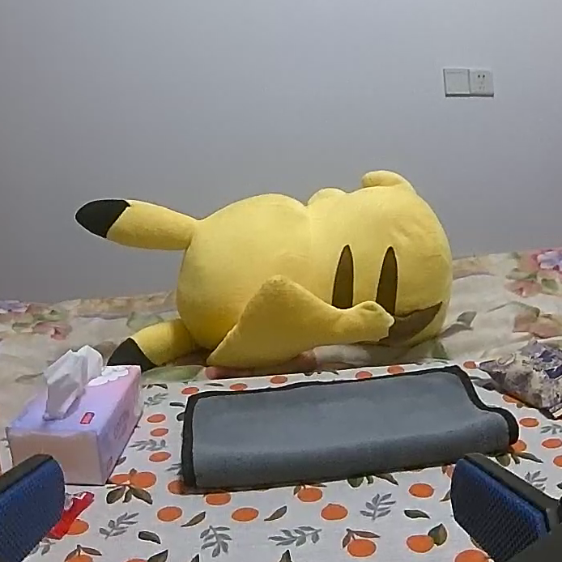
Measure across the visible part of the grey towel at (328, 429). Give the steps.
Real span ≈ 30.1 cm
Edges: (182, 445), (506, 411)
Span in the image = sqrt((506 - 182)^2 + (445 - 411)^2) = 326 px
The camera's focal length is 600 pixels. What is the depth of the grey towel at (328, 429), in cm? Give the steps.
Depth = focal length * real span / span in the image = 600 * 30.1 / 326 = 55.4 cm
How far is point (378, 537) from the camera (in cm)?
42.1
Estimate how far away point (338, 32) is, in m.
1.708
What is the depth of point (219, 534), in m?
0.438
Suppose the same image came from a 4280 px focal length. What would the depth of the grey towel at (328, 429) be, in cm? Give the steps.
Depth = focal length * real span / span in the image = 4280 * 30.1 / 326 = 395.2 cm
